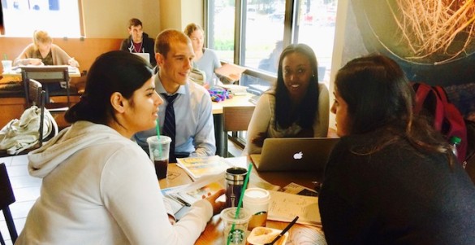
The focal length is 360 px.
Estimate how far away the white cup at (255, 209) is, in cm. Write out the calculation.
Edge pixels: (251, 187), (251, 230)
Real size ~ 13.2 cm
Size in the image = 230 - 187 = 43 px
Distance from the camera = focal length * real size / size in the image = 360 * 13.2 / 43 = 110.5 cm
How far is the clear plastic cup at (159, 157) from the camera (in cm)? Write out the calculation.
Edge pixels: (157, 135), (164, 178)
Real size ~ 17.7 cm
Size in the image = sqrt((164 - 157)**2 + (178 - 135)**2) = 44 px
Distance from the camera = focal length * real size / size in the image = 360 * 17.7 / 44 = 144.8 cm
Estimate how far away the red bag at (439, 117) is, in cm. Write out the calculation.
Edge pixels: (413, 83), (468, 144)
Real size ~ 32.3 cm
Size in the image = sqrt((468 - 413)**2 + (144 - 83)**2) = 82 px
Distance from the camera = focal length * real size / size in the image = 360 * 32.3 / 82 = 141.8 cm
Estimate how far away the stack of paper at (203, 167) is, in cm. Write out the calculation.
Edge pixels: (180, 167), (230, 164)
Real size ~ 22.3 cm
Size in the image = sqrt((230 - 180)**2 + (167 - 164)**2) = 50 px
Distance from the camera = focal length * real size / size in the image = 360 * 22.3 / 50 = 160.6 cm
